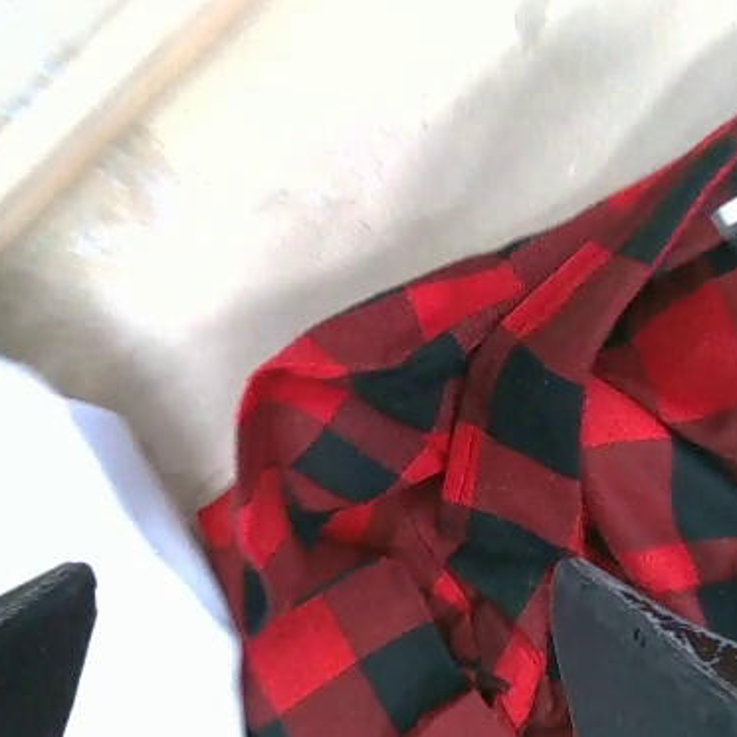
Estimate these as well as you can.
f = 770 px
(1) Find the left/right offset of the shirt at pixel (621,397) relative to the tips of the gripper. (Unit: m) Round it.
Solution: Around 0.09 m to the right.
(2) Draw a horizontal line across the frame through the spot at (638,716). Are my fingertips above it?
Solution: Yes.
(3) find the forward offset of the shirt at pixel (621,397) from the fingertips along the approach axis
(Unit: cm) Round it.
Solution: That'd be 10 cm.
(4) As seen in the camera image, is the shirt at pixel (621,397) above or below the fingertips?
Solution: In the camera image, the shirt at pixel (621,397) is above the fingertips.
